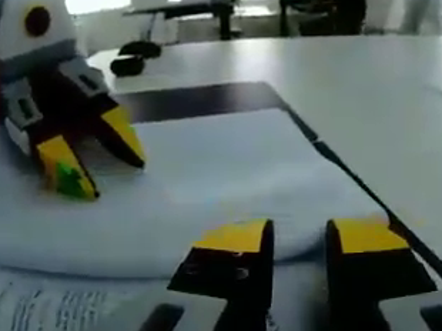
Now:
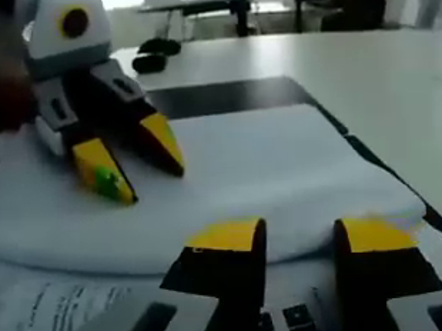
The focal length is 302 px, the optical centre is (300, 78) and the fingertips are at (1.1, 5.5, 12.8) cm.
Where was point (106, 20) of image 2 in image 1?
[68, 19]
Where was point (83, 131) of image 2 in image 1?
[47, 130]
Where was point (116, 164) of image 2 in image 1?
[79, 162]
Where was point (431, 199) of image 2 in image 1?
[397, 208]
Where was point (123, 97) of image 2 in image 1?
[86, 92]
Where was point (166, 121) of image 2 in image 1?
[133, 121]
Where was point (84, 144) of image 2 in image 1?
[48, 142]
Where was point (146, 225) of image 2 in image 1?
[108, 225]
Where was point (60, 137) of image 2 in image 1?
[26, 136]
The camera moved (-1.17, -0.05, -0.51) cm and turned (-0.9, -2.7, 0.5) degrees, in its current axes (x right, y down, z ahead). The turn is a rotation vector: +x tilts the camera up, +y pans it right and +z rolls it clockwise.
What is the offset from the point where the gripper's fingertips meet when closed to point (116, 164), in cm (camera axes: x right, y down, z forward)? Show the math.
In image 1: (79, 162)
Lens distortion: too large to triangulate
Estimated depth ≈ 15.3 cm
Right of the camera ≈ -11.2 cm
Down from the camera ≈ 5.2 cm
Offset = (right, down, depth) − fingertips = (-11.2, 5.2, 15.3) − (1.1, 5.5, 12.8) = (-12.3, -0.3, 2.5) cm
Between the fingers? no
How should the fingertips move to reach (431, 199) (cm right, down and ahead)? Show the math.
In image 1: (397, 208)
Lens distortion: too large to triangulate
Estimated depth ≈ 15.3 cm
Right of the camera ≈ 7.6 cm
Down from the camera ≈ 7.0 cm
Offset = (right, down, depth) − fingertips = (7.6, 7.0, 15.3) − (1.1, 5.5, 12.8) = (6.5, 1.5, 2.5) cm
Between the fingers? no
